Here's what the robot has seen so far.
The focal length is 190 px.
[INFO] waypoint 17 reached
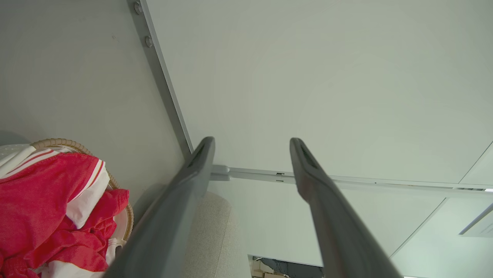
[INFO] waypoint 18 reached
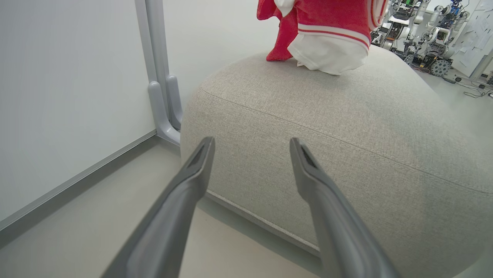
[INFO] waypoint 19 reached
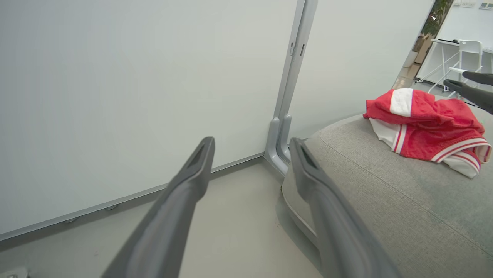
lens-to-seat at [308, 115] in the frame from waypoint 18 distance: 299 mm
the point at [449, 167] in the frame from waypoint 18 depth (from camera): 243 mm
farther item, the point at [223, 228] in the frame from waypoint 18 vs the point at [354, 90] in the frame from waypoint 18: the point at [223, 228] in the frame from waypoint 18
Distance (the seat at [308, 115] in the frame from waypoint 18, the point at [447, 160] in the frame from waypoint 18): 199 mm
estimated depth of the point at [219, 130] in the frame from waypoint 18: 325 mm
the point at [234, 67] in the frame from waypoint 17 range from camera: 587 mm
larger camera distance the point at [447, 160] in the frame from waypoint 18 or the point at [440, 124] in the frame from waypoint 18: the point at [440, 124] in the frame from waypoint 18
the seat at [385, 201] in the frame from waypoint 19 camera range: 334 mm
